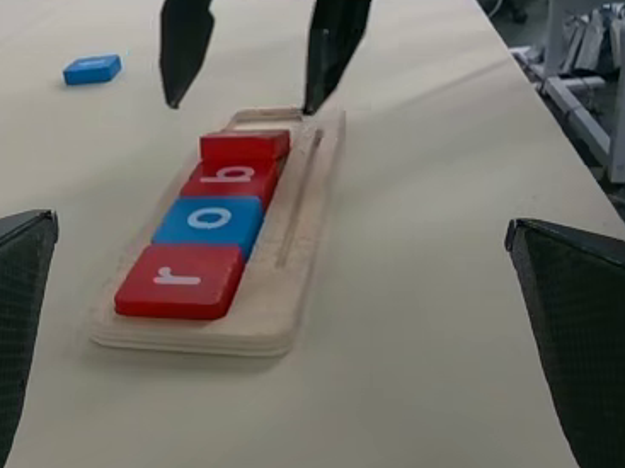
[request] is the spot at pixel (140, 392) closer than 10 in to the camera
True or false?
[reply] True.
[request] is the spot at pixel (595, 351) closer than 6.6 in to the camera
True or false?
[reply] True.
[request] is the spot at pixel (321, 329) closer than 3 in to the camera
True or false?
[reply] False.
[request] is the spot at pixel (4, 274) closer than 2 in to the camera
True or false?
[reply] False.
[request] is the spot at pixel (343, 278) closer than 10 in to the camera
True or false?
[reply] True.
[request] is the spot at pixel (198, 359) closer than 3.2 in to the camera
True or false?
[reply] False.
